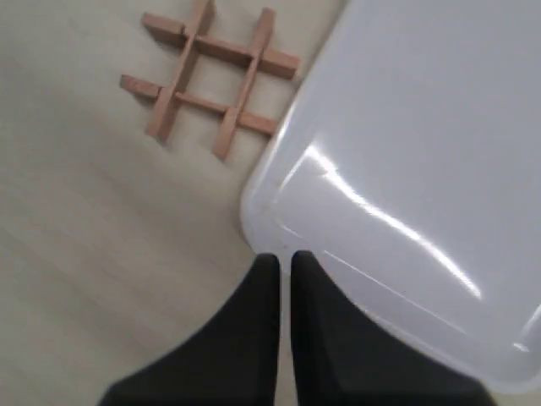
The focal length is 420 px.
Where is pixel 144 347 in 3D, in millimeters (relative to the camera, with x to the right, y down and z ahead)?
(-66, 85, 222)

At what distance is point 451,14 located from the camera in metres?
0.230

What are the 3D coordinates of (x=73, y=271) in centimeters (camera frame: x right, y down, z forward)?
(-10.1, 4.4, 21.7)

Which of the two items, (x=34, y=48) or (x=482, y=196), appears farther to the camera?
(x=482, y=196)

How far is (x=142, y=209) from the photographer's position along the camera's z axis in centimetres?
21.9

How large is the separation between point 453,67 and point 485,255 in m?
0.106

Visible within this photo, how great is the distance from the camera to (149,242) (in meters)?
0.220

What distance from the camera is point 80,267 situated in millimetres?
218

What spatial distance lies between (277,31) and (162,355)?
0.183 m

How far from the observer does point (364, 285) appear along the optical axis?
23.1 cm

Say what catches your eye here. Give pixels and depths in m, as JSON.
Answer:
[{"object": "white tray", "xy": [406, 152], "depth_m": 0.230}, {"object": "wooden lattice puzzle", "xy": [212, 71], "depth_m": 0.221}]

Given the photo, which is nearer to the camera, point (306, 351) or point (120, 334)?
point (306, 351)

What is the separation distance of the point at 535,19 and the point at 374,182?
128 mm

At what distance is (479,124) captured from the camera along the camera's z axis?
0.233 meters

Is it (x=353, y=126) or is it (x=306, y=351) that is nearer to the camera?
(x=306, y=351)

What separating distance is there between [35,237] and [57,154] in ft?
0.144

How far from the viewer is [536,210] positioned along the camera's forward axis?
0.778 ft

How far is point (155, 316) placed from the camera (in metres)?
0.222
